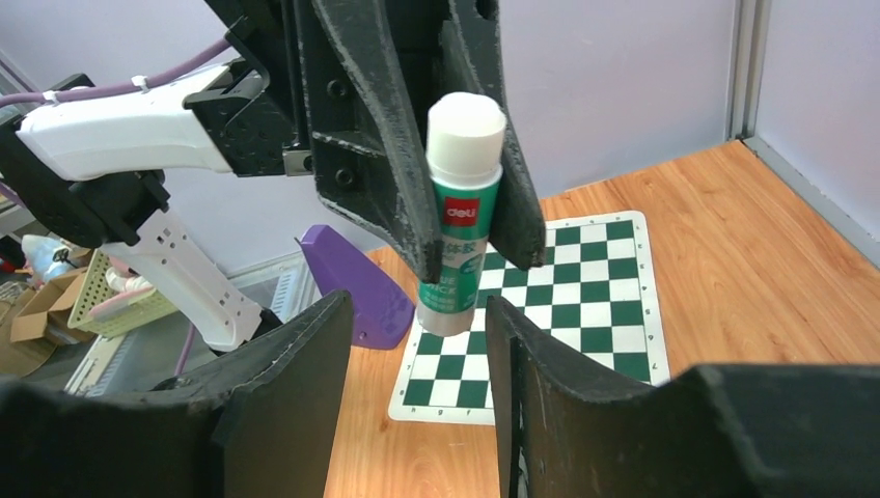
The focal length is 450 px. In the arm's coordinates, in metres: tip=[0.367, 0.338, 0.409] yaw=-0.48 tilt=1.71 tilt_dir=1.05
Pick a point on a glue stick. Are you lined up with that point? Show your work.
Glue stick: pixel (462, 208)
Where the gripper would land, going straight down: (417, 300)
Error right in the picture ≈ 0.027 m
Error up in the picture ≈ -0.012 m, ignoring height (the point only appears above the landing spot because of the viewpoint)
Picture right, in the arm's axes = (cos(yaw), sin(yaw)) = (cos(-0.48), sin(-0.48)) = (0.887, -0.462)
Picture up, in the arm's axes = (-sin(yaw), cos(yaw)) = (0.462, 0.887)
Move = error right · picture right + error up · picture up = 0.027 · (0.887, -0.462) + (-0.012) · (0.462, 0.887) = (0.018, -0.023) m
Goal = tip + move = (0.367, 0.338) + (0.018, -0.023) = (0.385, 0.315) m
Distance to move = √(0.018² + (-0.023)²) = 0.029 m
Lined up (within 0.02 m)? 0.029 ≥ 0.02, so no
